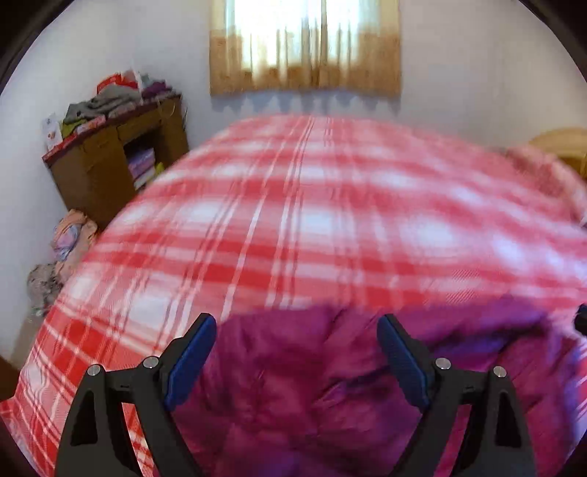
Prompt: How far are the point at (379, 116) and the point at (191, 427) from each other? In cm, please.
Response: 192.8 centimetres.

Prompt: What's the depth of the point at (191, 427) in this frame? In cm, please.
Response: 9.8 centimetres.

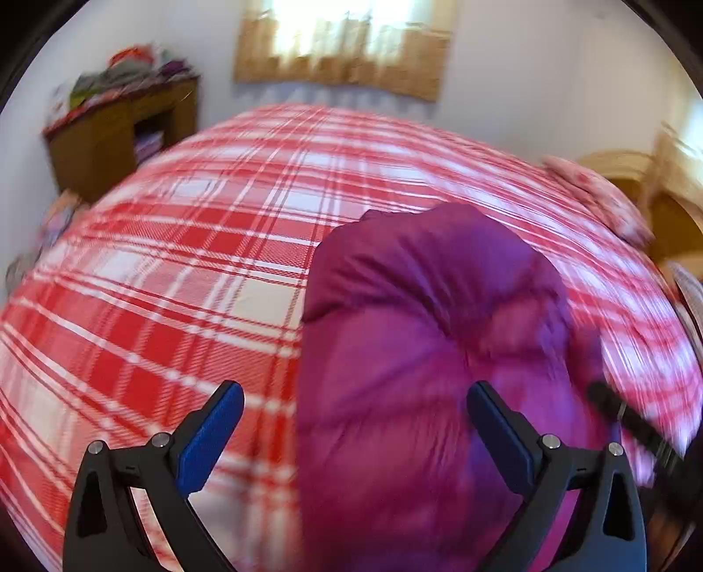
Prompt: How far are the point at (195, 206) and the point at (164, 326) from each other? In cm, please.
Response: 17.5 centimetres.

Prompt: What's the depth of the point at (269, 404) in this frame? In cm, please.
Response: 14.8 centimetres.

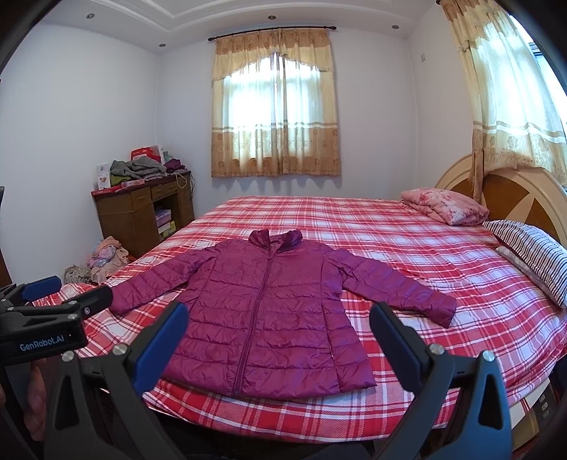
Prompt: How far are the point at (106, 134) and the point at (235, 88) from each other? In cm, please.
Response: 152.5 centimetres.

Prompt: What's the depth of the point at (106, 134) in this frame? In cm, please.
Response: 153.8 centimetres.

